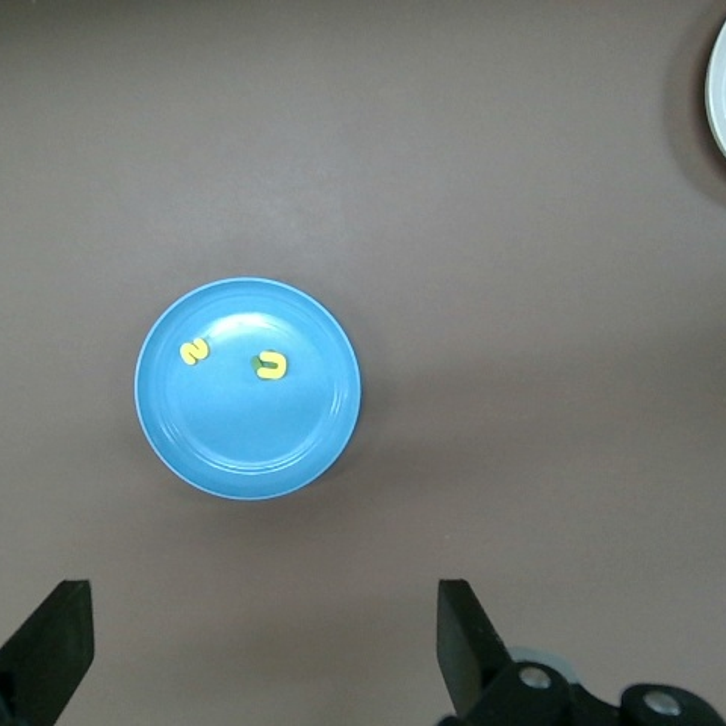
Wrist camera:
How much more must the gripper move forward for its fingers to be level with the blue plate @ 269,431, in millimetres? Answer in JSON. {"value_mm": 372}
